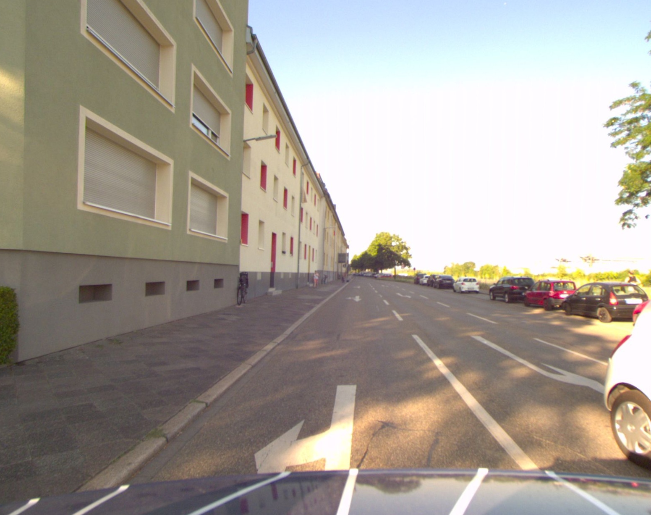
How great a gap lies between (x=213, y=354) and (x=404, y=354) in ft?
12.2

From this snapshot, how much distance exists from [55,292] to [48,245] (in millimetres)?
767

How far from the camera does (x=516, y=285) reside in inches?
862

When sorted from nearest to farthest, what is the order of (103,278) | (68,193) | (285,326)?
(68,193)
(103,278)
(285,326)

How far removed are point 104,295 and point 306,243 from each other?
27.1 metres

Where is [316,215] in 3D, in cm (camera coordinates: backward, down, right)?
(-4146, -438, -77)

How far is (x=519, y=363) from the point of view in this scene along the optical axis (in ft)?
22.1

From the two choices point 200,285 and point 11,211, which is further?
point 200,285

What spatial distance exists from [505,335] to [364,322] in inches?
166

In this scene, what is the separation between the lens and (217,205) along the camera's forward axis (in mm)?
13722

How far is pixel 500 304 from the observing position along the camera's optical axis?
22037 mm

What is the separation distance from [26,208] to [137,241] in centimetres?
268

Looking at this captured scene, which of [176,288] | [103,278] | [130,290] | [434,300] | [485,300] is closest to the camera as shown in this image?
[103,278]

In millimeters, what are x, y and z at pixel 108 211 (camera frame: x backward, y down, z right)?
(-8061, -893, -4288)

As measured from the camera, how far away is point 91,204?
25.0 ft

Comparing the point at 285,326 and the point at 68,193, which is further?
the point at 285,326

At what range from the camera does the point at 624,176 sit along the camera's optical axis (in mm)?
14732

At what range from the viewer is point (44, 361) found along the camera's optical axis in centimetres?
618

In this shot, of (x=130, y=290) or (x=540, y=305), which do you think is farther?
(x=540, y=305)

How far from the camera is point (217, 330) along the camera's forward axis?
401 inches

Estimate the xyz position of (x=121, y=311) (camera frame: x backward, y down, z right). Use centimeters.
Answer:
(-803, 112, -408)

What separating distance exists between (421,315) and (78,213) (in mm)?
11102

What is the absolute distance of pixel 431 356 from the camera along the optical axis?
23.5ft
